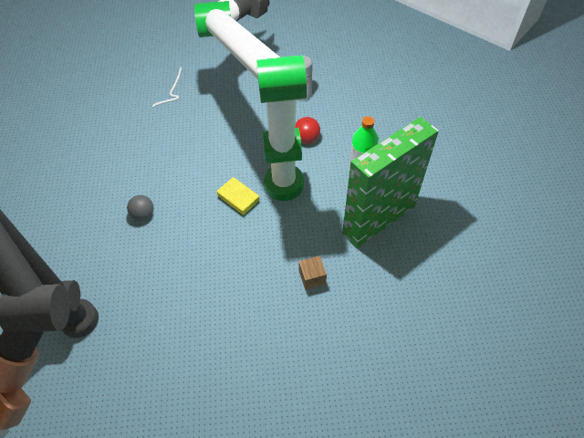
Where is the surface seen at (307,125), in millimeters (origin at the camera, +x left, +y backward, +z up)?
(-42, -1430, 261)

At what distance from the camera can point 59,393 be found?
1.104 meters

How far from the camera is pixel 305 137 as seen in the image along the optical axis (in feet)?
4.712

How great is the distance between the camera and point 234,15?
135.2cm

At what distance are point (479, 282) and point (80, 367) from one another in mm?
938

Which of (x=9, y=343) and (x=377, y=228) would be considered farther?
(x=377, y=228)

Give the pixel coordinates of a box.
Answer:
[387, 181]

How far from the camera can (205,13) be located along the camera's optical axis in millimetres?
1290

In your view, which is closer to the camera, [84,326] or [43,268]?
[43,268]

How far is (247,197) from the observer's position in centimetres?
134.6

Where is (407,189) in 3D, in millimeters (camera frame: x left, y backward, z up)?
(-277, -1233, 71)

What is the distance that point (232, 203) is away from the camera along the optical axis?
52.70 inches

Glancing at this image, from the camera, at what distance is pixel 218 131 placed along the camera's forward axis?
1.517 meters

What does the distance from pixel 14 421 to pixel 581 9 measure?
6.732ft

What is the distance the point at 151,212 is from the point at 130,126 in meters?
0.358

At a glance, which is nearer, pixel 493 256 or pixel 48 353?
pixel 48 353

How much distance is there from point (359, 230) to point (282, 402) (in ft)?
1.395

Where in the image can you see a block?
(312,273)

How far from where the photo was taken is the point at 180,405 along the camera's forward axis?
1.086 m
